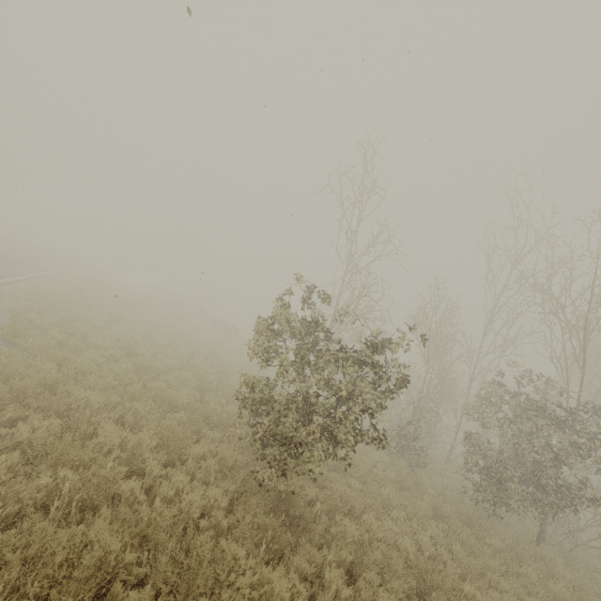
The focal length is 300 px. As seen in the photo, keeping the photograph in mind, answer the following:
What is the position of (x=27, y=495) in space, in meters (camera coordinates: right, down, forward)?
(-3.40, 2.43, 3.75)

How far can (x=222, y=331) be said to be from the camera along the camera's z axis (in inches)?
1299

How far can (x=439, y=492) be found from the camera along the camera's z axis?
11.7m

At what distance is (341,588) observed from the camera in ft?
15.3

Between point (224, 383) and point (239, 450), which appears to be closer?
point (239, 450)

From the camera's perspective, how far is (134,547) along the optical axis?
12.2ft

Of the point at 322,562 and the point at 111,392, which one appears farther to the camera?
the point at 111,392

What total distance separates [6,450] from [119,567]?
282 cm

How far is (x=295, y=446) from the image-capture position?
5559mm

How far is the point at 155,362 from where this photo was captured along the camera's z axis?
37.6 feet

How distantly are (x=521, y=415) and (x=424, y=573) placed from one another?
6852 mm

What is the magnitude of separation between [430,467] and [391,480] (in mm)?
5777

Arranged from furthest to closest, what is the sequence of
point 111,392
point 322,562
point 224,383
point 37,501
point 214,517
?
point 224,383 → point 111,392 → point 322,562 → point 214,517 → point 37,501

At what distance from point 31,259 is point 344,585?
102 feet

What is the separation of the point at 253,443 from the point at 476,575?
586 centimetres

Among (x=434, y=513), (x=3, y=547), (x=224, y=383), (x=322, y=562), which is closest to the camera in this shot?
(x=3, y=547)

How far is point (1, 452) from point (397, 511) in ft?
29.2

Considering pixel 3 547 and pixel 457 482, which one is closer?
pixel 3 547

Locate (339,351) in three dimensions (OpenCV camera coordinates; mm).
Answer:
(826, 1084, 6367)

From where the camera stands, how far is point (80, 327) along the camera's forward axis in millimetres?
11273

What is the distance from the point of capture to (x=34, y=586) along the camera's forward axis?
3088 mm

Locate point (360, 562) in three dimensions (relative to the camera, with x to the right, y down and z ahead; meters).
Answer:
(1.10, 4.82, 5.52)

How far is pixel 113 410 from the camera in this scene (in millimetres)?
6805
